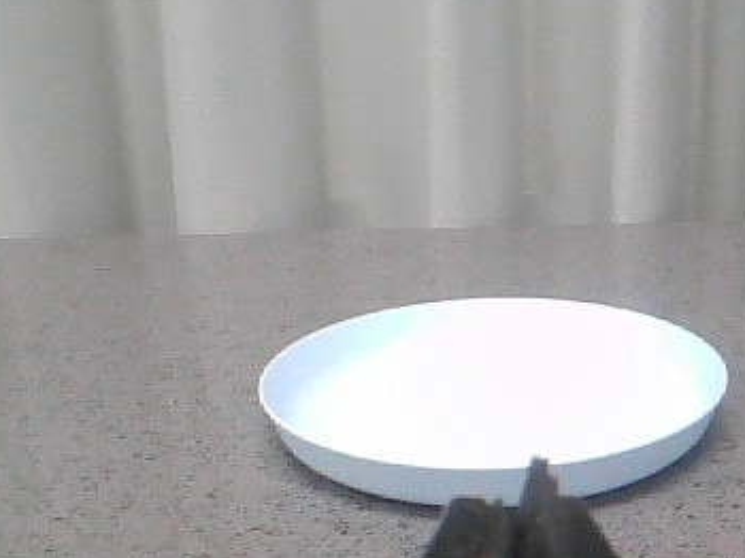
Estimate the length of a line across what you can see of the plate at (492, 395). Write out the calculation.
True span ≈ 17.3 cm
Edge pixels: (263, 407), (724, 394)
Apparent span = √((724 − 263)² + (407 − 394)²) = 461 px
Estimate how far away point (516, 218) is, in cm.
75.8
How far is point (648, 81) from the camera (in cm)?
72.2
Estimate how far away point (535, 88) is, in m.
0.736
